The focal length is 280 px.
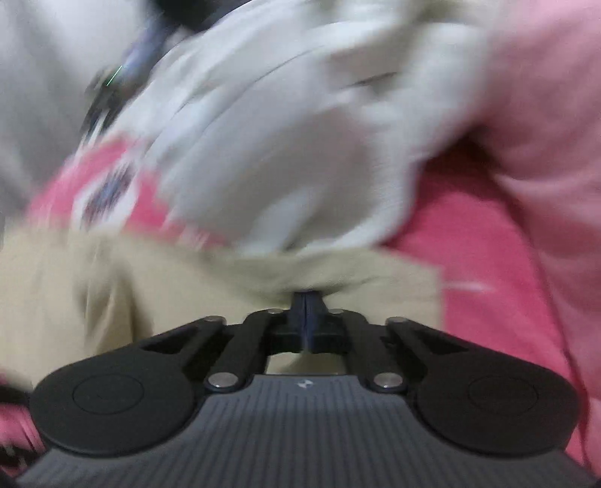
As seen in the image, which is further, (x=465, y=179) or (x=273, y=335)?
(x=465, y=179)

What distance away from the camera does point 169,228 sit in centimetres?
24.4

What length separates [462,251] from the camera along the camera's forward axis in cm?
14.9

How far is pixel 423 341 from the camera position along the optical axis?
7.5 cm

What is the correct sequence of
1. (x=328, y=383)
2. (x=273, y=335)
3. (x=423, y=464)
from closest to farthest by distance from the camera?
1. (x=423, y=464)
2. (x=328, y=383)
3. (x=273, y=335)

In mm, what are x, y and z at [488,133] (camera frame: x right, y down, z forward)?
(124, -79, 147)

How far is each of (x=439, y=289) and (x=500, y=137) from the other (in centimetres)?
11.0

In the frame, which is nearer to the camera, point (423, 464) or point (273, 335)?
point (423, 464)

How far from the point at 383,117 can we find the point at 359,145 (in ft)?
0.081

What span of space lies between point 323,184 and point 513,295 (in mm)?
127

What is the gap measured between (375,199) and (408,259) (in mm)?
41

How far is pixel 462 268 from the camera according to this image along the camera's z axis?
0.144 meters

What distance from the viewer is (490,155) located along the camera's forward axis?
15.9 centimetres

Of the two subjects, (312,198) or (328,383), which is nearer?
(328,383)

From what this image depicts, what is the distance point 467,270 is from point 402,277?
0.042 m

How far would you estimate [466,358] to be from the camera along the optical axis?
5.9cm

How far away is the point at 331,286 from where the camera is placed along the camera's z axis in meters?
0.146

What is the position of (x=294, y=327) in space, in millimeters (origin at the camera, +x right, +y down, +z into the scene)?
(-3, 28, 97)

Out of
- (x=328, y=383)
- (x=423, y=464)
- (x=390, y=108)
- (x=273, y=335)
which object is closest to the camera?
(x=423, y=464)

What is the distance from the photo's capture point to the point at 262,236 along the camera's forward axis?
16.9 cm

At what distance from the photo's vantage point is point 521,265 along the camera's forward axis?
0.130 m

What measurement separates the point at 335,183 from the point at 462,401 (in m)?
0.129

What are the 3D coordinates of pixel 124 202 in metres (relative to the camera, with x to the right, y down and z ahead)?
(-0.242, -0.064, 0.319)
